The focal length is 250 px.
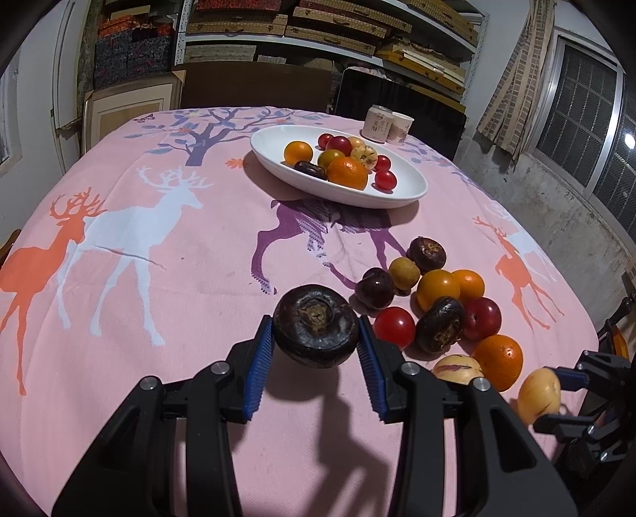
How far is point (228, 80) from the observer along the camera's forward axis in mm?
973

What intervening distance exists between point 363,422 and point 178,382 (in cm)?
10.2

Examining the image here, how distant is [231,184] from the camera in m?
0.259

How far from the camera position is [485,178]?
4.418 ft

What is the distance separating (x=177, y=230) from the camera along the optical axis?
0.189 m

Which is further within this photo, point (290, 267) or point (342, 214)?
point (342, 214)

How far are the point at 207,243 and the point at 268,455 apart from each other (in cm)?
16.2

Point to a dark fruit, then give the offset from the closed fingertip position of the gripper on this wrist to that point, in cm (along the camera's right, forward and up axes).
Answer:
(315,330), offset (0.1, -2.5, 0.5)

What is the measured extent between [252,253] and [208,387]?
0.446 ft

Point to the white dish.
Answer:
(413, 191)

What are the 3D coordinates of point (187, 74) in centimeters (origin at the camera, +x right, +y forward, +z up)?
(-67.0, 86.9, 98.7)

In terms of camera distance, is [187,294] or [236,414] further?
[187,294]

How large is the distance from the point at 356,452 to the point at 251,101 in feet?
4.703

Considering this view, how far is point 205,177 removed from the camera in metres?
0.260

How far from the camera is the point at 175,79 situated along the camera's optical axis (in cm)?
84.0

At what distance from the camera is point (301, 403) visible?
12.0cm

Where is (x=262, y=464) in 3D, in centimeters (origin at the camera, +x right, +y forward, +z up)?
(-2.6, 9.0, -10.2)

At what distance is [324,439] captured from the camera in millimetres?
107

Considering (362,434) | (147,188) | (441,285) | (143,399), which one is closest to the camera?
(143,399)
